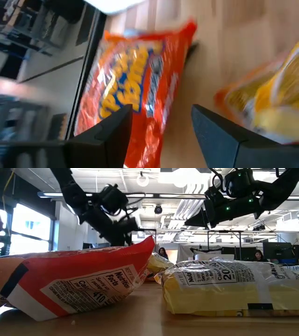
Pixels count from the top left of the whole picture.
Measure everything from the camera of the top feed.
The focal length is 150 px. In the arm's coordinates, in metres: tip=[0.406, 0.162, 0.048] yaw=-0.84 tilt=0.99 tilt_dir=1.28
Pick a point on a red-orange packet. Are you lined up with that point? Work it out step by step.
Red-orange packet: pixel (135, 93)
Spot straight below the gripper: (169, 113)
Gap right in the image ≈ -0.024 m
Gap up in the image ≈ 0.019 m
Image right, in the arm's axes = (cos(yaw), sin(yaw)) = (cos(-0.84), sin(-0.84)) = (0.667, -0.745)
Image up, in the arm's axes = (-sin(yaw), cos(yaw)) = (0.745, 0.667)
Move = gap right × image right + gap up × image up = -0.024 × (0.667, -0.745) + 0.019 × (0.745, 0.667) = (-0.002, 0.031) m
Goal = tip + move = (0.406, 0.162) + (-0.002, 0.031) = (0.404, 0.193) m
Distance to move = √((-0.002)² + 0.031²) = 0.031 m
Lined up (within 0.02 m)? 0.031 ≥ 0.02, so no
